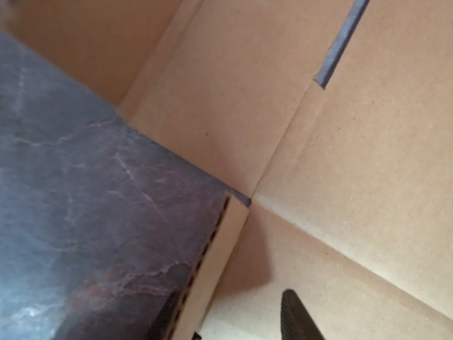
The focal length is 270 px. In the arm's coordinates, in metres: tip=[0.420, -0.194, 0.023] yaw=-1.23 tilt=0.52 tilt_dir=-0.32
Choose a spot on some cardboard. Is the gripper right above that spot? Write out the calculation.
Cardboard: at (428, 180)
Going straight down, the gripper lands at: (226, 292)
Error right in the image ≈ 0.097 m
Error up in the image ≈ 0.035 m
Image right, in the arm's axes = (cos(yaw), sin(yaw)) = (cos(-1.23), sin(-1.23)) = (0.334, -0.942)
Image up, in the arm's axes = (-sin(yaw), cos(yaw)) = (0.942, 0.334)
Move = error right · image right + error up · image up = 0.097 · (0.334, -0.942) + 0.035 · (0.942, 0.334) = (0.065, -0.080) m
Target = tip + move = (0.420, -0.194) + (0.065, -0.080) = (0.485, -0.274) m
Length of the move = √(0.065² + (-0.080)²) = 0.103 m
Lined up (within 0.02 m)? 0.103 ≥ 0.02, so no
